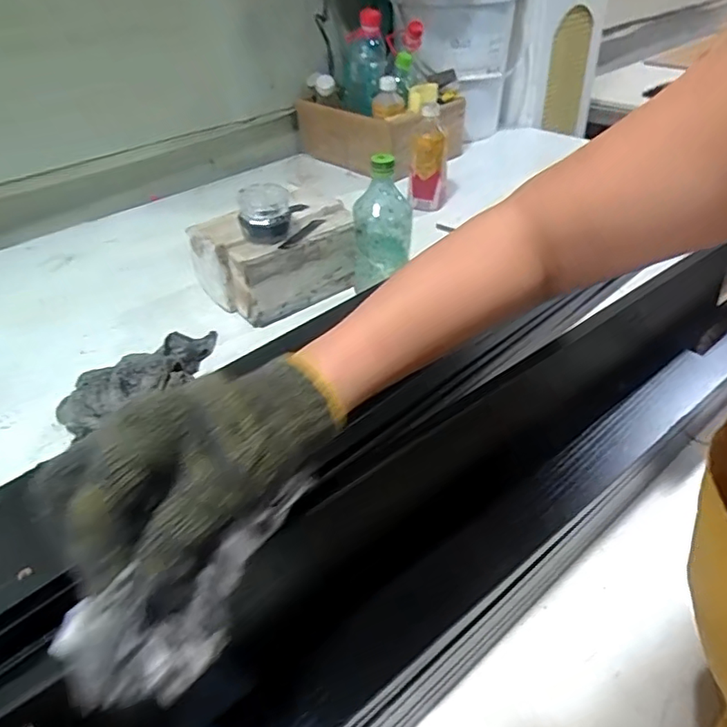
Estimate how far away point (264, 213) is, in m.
0.701
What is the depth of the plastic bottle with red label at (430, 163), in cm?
99.7
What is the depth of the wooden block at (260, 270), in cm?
80.9
